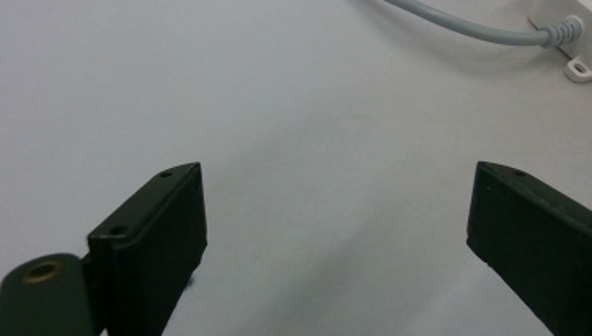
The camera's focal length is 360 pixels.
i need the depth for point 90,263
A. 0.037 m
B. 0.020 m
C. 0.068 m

C

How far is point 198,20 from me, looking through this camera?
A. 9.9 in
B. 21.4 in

A

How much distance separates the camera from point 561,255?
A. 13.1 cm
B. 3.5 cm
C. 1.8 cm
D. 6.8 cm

D

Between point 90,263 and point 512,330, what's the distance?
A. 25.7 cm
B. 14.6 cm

B

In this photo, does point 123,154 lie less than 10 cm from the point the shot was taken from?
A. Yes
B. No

B

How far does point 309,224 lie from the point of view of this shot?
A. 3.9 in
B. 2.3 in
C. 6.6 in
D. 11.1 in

C

